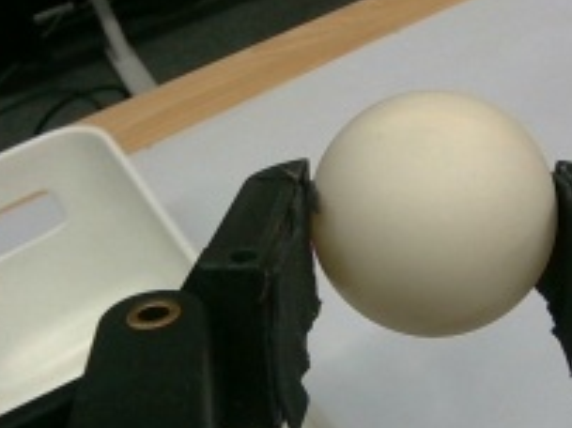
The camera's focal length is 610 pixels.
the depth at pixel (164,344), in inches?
3 in.

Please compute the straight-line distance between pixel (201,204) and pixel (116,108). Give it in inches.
7 in.

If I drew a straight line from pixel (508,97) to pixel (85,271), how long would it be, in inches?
10 in.

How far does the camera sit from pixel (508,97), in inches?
15 in.

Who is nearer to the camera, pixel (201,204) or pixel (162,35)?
Pixel (201,204).

